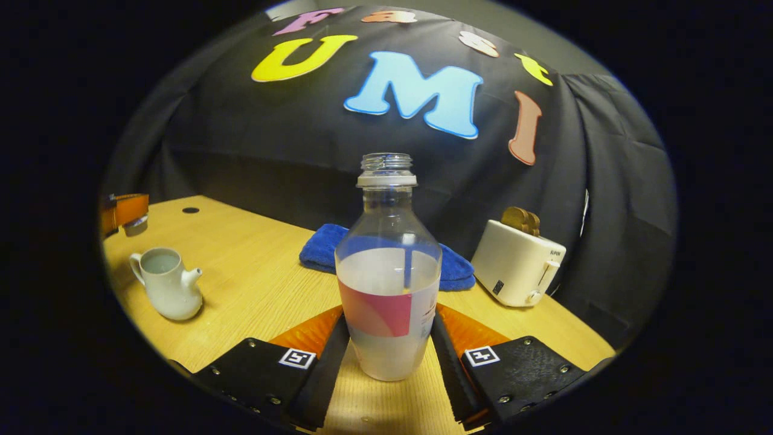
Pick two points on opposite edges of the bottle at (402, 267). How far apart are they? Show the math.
True size ~ 5.4 cm
Edge pixels: (336, 267), (441, 267)
Apparent size = 441 - 336 = 105 px
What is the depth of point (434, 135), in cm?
43.6
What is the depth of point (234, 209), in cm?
45.1
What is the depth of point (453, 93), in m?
0.409
